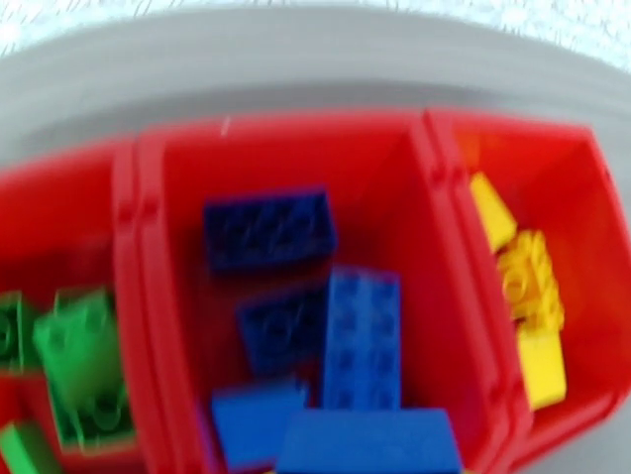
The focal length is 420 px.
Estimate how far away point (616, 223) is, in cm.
19.6
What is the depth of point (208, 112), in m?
0.224
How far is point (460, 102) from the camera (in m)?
0.279
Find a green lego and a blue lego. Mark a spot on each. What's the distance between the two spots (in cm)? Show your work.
Green lego: at (37, 472), depth ≈ 12.9 cm
Blue lego: at (362, 369), depth ≈ 16.5 cm
Difference in the image plane ≈ 15.9 cm
Depth difference = 16.5 - 12.9 = 3.6 cm
Straight-line distance = √(difference in the image plane² + depth difference²) = √(15.9² + 3.6²) = 16.3 cm
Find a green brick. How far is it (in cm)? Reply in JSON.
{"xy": [75, 337], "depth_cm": 11.4}
